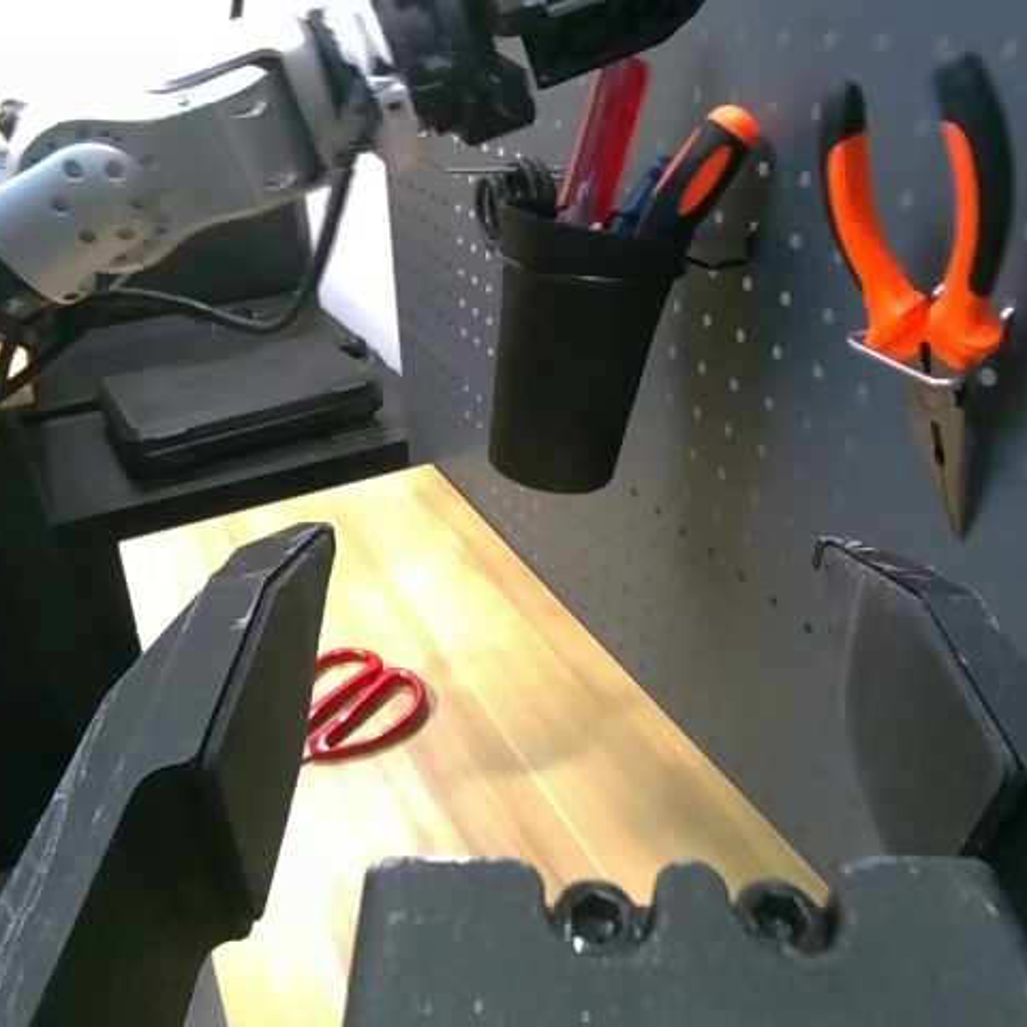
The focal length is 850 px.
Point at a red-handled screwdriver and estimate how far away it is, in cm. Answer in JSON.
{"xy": [702, 170], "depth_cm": 33.7}
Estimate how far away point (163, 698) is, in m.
0.085
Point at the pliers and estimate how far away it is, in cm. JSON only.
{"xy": [936, 336], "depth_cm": 26.5}
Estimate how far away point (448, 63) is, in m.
0.274
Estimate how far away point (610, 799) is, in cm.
48.5
